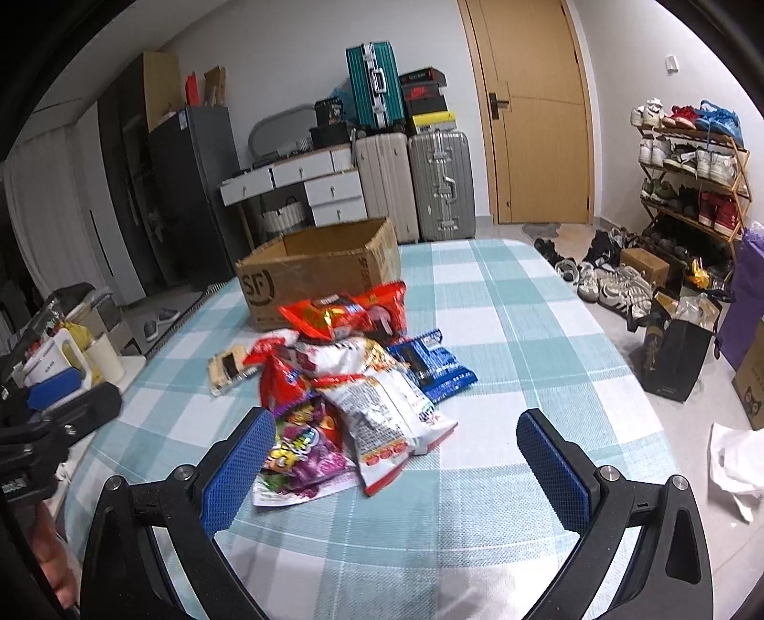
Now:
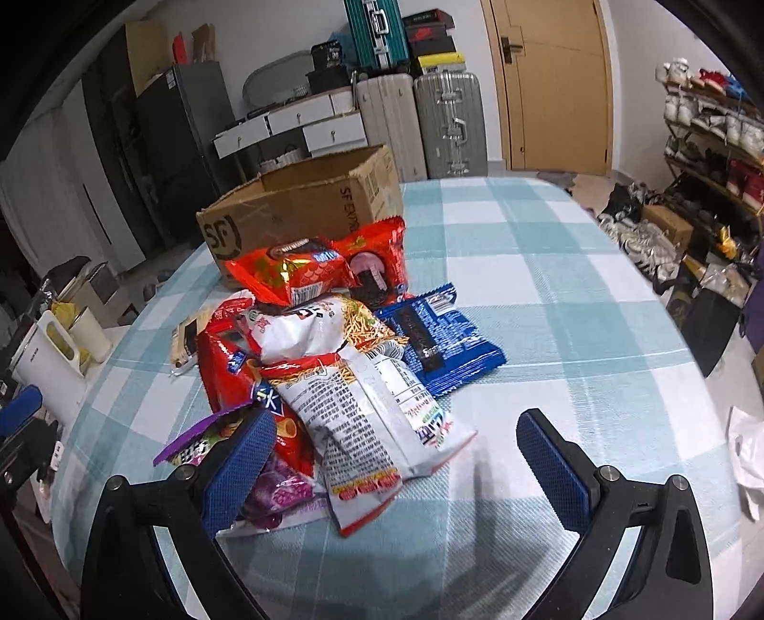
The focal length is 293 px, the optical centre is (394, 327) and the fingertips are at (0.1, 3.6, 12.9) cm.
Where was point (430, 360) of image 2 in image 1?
[424, 380]
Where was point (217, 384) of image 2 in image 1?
[275, 392]
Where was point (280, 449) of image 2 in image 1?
[326, 432]
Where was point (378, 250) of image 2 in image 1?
[386, 305]
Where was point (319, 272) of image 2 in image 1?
[349, 319]
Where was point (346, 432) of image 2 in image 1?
[374, 415]
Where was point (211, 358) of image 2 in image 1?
[273, 373]
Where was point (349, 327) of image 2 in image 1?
[368, 358]
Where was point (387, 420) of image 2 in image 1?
[400, 409]
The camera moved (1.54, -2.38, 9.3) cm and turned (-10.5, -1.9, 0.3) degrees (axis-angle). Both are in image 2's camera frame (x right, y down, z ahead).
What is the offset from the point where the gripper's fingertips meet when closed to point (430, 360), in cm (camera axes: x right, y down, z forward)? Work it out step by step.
Match in image 1: (424, 380)
Lens distortion: small
With the camera's turn undone = (424, 380) rotated by (10.5, 1.9, -0.3) degrees = (433, 326)
Parallax in y = 326 − 360 = -34 px
Pixels from centre = 326 − 327 = -1 px
Depth = (focal length × move down − pixels from centre × move ahead) ÷ parallax = (293 × (-2.38) − (-1) × 9.3) ÷ (-34) = (-697.34 − (-9.3)) ÷ (-34) = -688.04 ÷ (-34) = 20.2 cm
Right of the camera = (x − centre x) × depth ÷ focal length = (430 − 394) × 20.2 ÷ 293 = 2.5 cm
Down from the camera = (y − centre y) × depth ÷ focal length = (360 − 327) × 20.2 ÷ 293 = 2.3 cm
From the fingertips = (right, down, depth) − fingertips = (2.5, 2.3, 20.2) − (0.1, 3.6, 12.9) = (2.4, -1.3, 7.3) cm
Between the fingers? no
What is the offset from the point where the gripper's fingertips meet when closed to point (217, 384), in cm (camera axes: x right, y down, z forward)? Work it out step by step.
Match in image 1: (275, 392)
Lens distortion: too large to triangulate
Depth ≈ 15.8 cm
Right of the camera ≈ -11.1 cm
Down from the camera ≈ 3.6 cm
From the fingertips = (right, down, depth) − fingertips = (-11.1, 3.6, 15.8) − (0.1, 3.6, 12.9) = (-11.2, 0.0, 2.9) cm
Between the fingers? no
